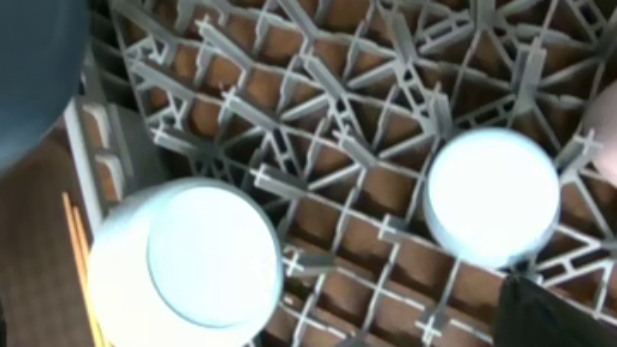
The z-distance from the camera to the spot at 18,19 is 0.232 m.
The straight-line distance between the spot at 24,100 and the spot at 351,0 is 0.251 m.
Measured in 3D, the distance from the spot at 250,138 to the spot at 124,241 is 0.134 m.
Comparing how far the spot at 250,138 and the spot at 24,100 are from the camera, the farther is the spot at 250,138.
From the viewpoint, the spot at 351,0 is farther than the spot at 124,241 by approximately 0.101 m.
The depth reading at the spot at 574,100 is 0.349 m.
